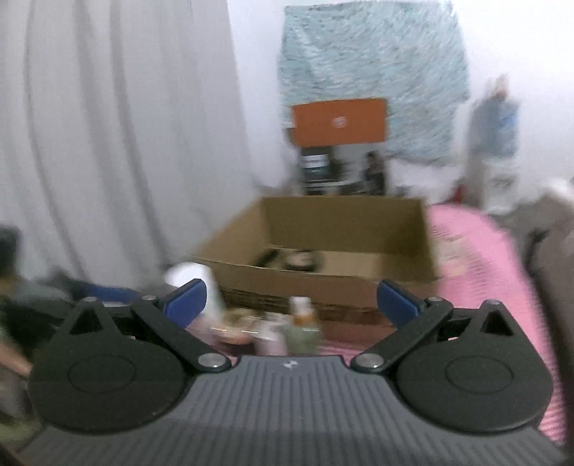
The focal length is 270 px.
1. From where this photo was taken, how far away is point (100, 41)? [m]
0.752 m.
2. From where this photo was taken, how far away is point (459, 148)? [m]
1.514 m.
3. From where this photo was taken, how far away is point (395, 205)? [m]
0.420 m.
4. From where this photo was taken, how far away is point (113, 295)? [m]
0.235 m.
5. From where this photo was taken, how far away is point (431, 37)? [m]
1.254 m.
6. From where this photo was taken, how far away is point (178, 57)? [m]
1.210 m.
